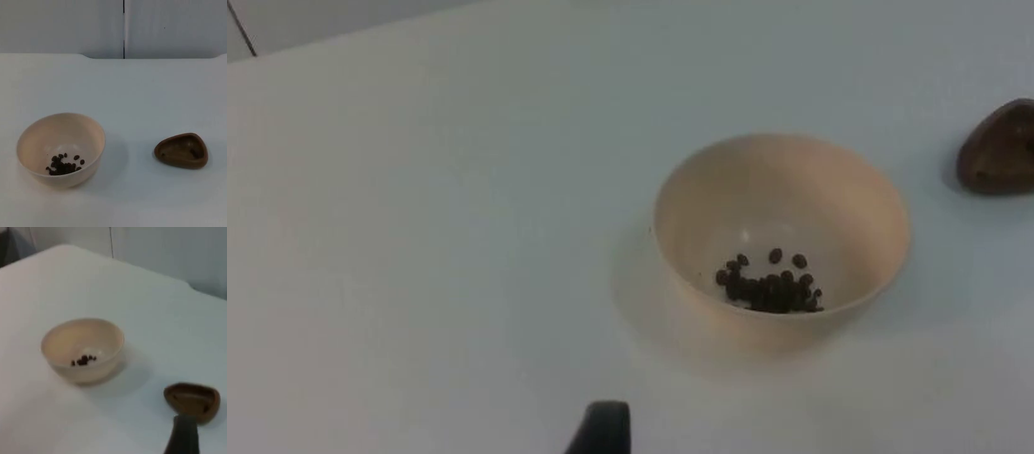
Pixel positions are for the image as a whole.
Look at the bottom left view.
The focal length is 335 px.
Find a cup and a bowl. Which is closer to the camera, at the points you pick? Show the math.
Cup: pixel (192, 401), depth: about 55.9 cm
Bowl: pixel (82, 348), depth: about 66.5 cm
Depths: 55.9 < 66.5
Closer: cup
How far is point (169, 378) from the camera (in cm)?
61.9
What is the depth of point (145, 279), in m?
0.932
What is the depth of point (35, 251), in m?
1.253
